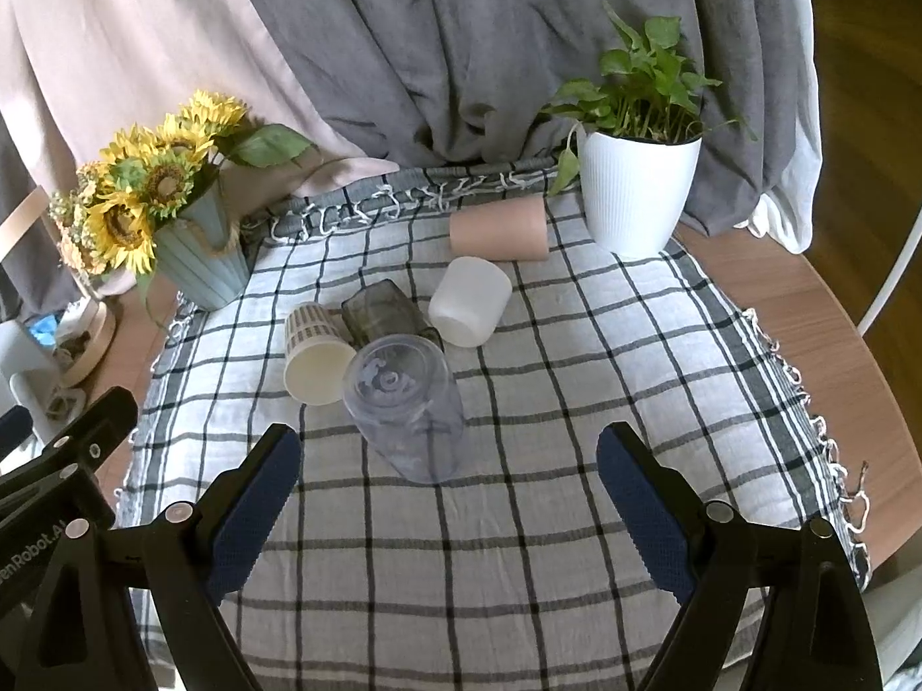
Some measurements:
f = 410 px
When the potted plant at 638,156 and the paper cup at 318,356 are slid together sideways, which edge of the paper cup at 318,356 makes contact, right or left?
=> right
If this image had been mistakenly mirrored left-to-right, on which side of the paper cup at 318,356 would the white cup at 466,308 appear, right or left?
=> left
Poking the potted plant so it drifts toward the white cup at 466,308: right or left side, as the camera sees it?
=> right
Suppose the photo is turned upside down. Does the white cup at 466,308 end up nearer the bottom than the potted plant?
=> no
